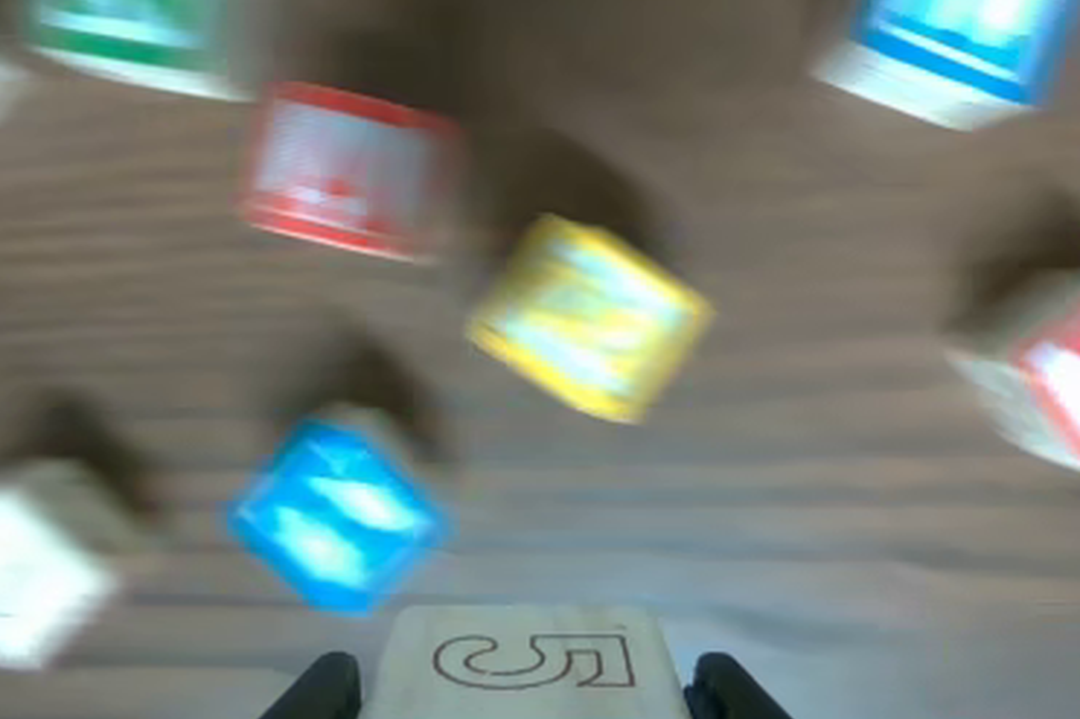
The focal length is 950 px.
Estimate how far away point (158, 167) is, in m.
0.21
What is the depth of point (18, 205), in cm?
21.6
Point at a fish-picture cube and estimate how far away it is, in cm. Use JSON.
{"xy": [950, 53], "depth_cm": 18.1}
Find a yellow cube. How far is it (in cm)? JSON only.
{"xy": [586, 318], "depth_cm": 18.7}
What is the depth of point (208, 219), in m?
0.22
